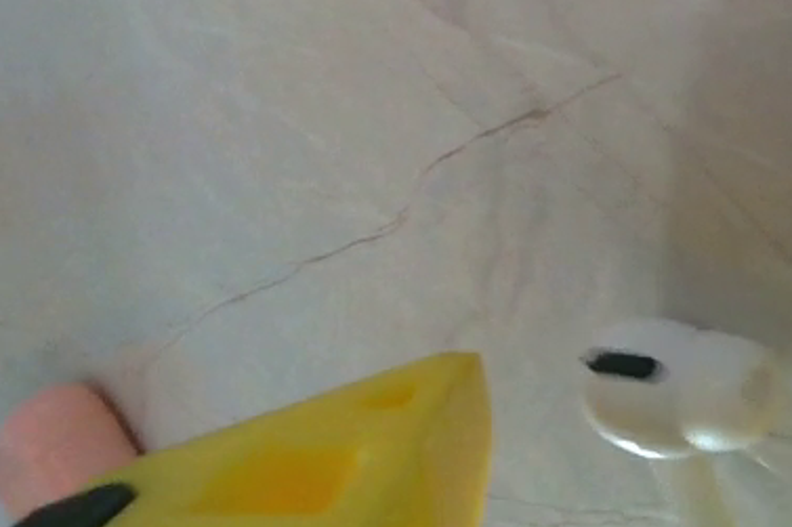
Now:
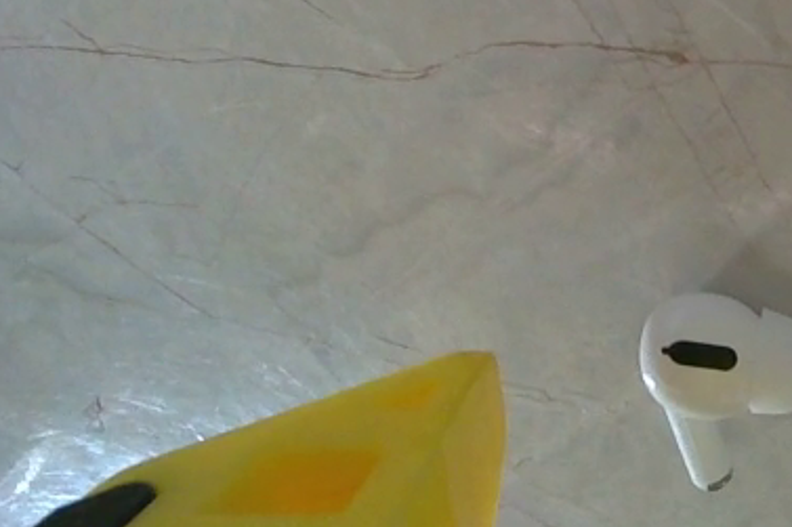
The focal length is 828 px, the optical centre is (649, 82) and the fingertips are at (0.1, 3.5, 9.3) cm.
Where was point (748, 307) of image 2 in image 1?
[691, 326]
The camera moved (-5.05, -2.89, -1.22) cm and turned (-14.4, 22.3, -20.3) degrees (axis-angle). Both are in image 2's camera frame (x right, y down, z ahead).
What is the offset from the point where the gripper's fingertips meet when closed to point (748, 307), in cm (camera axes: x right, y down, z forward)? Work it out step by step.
In image 1: (691, 326)
Lens distortion: small
With the camera's turn undone = (691, 326) rotated by (14.4, -22.3, 20.3) degrees = (312, 63)
Parallax in x = 312 - 748 = -436 px
Pixels from centre = 312 - 649 = -337 px
Depth = (focal length · move right - pixels from centre · move ahead) / parallax = (828 · (-5.05) - (-337) · (-1.22)) / (-436) = (-4181.4 - 411.14) / (-436) = -4592.54 / (-436) = 10.5 cm
Right of the camera = (x - centre x) · depth / focal length = (748 - 649) · 10.5 / 828 = 1.3 cm
Down from the camera = (y - centre y) · depth / focal length = (307 - 82) · 10.5 / 828 = 2.9 cm
From the fingertips = (right, down, depth) - fingertips = (1.3, 2.9, 10.5) - (0.1, 3.5, 9.3) = (1.2, -0.6, 1.2) cm
Is that point where the fingertips would close? maybe
